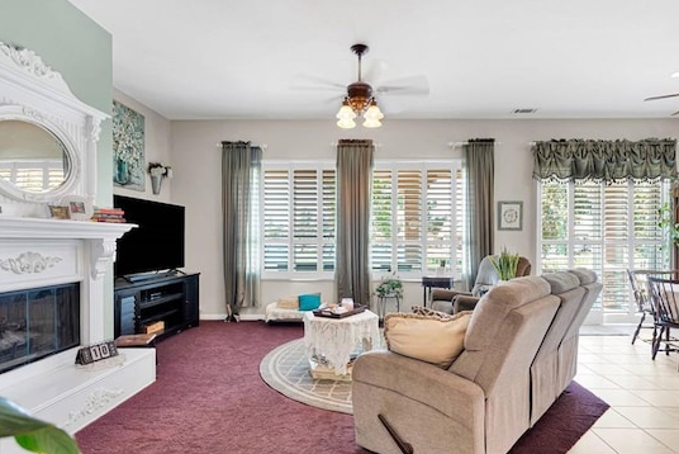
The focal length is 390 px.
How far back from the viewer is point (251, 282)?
18.3 feet

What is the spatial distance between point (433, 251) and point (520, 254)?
121 centimetres

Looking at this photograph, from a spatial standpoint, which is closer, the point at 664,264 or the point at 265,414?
the point at 265,414

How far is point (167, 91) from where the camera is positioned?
15.4 ft

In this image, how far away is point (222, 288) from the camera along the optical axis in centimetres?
571

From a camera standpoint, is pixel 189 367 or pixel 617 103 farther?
pixel 617 103

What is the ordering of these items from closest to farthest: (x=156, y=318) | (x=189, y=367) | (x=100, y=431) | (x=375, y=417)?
(x=375, y=417), (x=100, y=431), (x=189, y=367), (x=156, y=318)

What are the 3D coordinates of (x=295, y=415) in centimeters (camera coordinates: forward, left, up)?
(266, 30, -131)

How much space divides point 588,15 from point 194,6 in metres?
2.95

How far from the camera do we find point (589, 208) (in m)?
5.34

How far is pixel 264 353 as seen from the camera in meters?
4.07

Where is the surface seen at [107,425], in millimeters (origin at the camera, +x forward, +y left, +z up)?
(2559, 1508, -1295)

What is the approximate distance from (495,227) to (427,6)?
11.1ft

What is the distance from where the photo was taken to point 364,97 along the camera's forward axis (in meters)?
3.33

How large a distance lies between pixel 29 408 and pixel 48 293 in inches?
35.5

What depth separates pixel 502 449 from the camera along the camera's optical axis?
1.98 metres

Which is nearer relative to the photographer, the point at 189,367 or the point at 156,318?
the point at 189,367

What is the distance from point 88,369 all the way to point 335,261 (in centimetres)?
332

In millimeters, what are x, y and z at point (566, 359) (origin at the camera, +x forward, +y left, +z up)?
(2840, -1738, -1012)

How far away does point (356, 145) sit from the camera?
5.47 m

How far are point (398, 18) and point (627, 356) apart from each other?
13.1ft

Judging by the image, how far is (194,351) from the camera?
4.12 metres

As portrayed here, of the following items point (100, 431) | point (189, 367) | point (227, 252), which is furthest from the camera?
point (227, 252)
